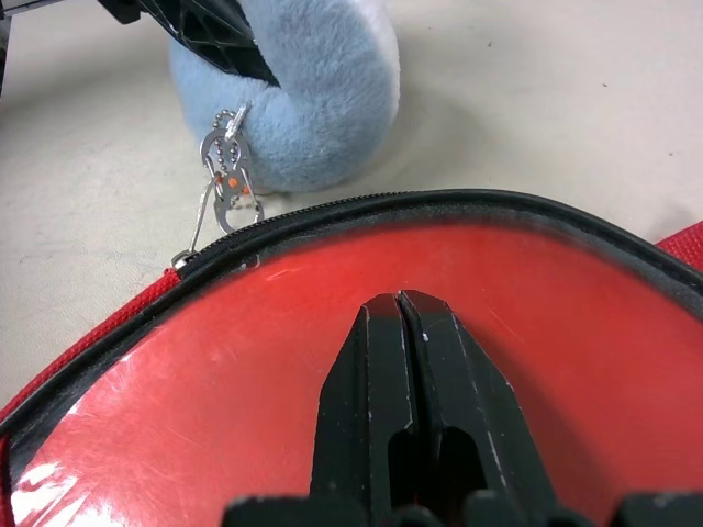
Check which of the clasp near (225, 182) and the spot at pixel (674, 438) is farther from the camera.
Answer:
clasp near (225, 182)
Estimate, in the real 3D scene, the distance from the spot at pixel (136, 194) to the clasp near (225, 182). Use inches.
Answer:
2.0
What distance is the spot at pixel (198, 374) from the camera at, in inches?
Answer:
4.1
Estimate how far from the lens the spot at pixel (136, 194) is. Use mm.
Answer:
162
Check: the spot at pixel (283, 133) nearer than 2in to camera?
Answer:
No.
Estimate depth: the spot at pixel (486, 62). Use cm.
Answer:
18.7
